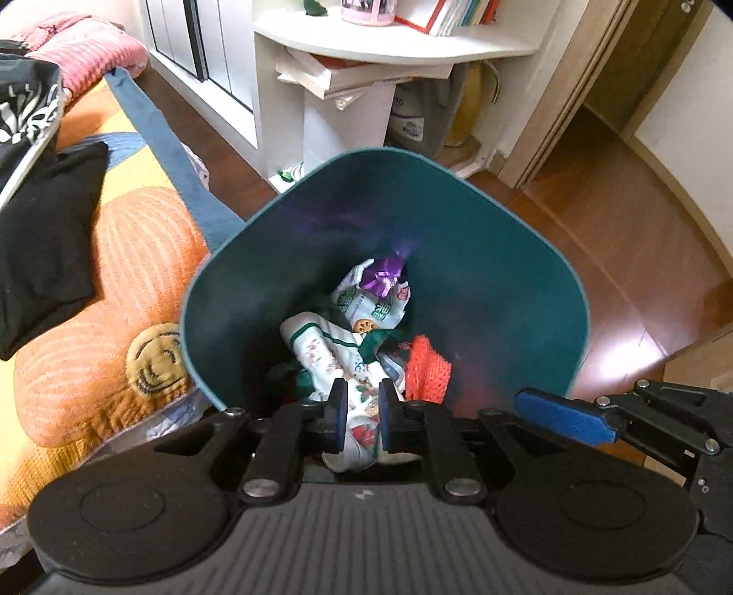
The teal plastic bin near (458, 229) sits 0.278 m from the camera.
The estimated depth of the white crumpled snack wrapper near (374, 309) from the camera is 0.363 m.
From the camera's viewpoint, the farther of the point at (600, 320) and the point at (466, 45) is the point at (600, 320).
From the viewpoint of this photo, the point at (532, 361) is 0.257 m away.
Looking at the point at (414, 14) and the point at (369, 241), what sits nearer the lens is the point at (369, 241).
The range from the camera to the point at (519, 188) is 0.896 m.
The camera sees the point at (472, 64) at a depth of 0.598 m.
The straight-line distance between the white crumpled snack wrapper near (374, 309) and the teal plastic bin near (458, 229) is 0.129 m.
